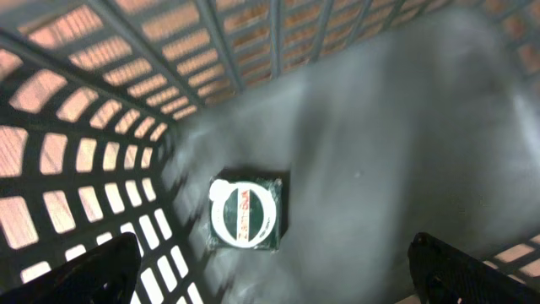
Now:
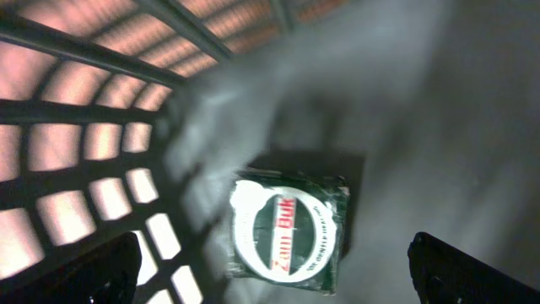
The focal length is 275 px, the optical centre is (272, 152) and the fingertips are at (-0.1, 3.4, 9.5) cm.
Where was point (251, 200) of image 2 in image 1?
[221, 194]
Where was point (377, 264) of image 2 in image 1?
[306, 235]
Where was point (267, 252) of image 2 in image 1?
[234, 227]
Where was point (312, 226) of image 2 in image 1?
[261, 207]
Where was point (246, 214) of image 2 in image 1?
[219, 203]
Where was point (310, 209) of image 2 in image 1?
[259, 195]
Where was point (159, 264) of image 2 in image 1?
[161, 240]
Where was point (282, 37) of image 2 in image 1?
[236, 96]
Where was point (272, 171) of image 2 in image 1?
[234, 175]
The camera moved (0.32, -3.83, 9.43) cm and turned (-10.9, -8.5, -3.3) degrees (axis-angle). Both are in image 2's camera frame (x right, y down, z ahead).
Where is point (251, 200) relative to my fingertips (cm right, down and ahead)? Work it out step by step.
Match in image 1: (221, 194)
Lens distortion: small
Corrected for the turn = (221, 194) rotated by (10.9, 8.5, 3.3) degrees = (262, 139)
Shift in y = 139 - 200 = -61 px
Pixels from centre = 139 - 152 = -13 px
Depth = (focal length * move down - pixels from centre * move ahead) / shift = (275 * (-3.83) - (-13) * 9.43) / (-61) = (-1053.25 - (-122.59)) / (-61) = -930.66 / (-61) = 15.3 cm
Right of the camera = (x - centre x) * depth / focal length = (251 - 272) * 15.3 / 275 = -1.2 cm
Down from the camera = (y - centre y) * depth / focal length = (200 - 152) * 15.3 / 275 = 2.7 cm
Offset = (right, down, depth) - fingertips = (-1.2, 2.7, 15.3) - (-0.1, 3.4, 9.5) = (-1.1, -0.7, 5.8) cm
If I closed now, would that point be between the fingertips? no
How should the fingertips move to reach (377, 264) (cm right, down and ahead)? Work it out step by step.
Match in image 1: (306, 235)
Lens distortion: small
Corrected for the turn = (306, 235) rotated by (10.9, 8.5, 3.3) degrees = (343, 185)
Shift in y = 185 - 264 = -79 px
Pixels from centre = 185 - 152 = 33 px
Depth = (focal length * move down - pixels from centre * move ahead) / shift = (275 * (-3.83) - 33 * 9.43) / (-79) = (-1053.25 - 311.19) / (-79) = -1364.44 / (-79) = 17.3 cm
Right of the camera ~ 6.7 cm
Down from the camera ~ 7.1 cm
Offset = (right, down, depth) - fingertips = (6.7, 7.1, 17.3) - (-0.1, 3.4, 9.5) = (6.8, 3.7, 7.8) cm
If I closed now, would that point be between the fingertips? no
